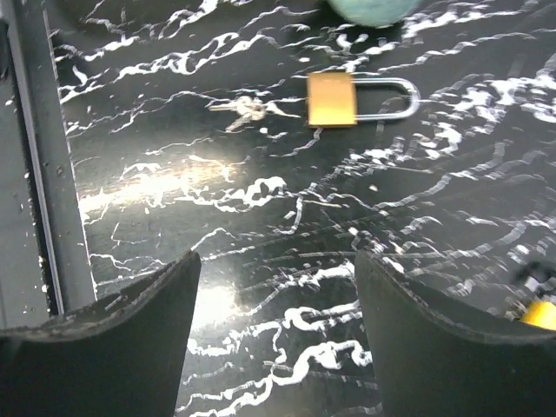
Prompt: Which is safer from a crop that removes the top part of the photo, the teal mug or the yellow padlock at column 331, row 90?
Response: the yellow padlock

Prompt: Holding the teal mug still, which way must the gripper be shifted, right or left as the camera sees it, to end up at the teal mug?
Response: right

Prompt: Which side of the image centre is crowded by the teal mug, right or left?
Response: right

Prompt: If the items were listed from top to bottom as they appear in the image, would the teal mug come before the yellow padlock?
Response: yes

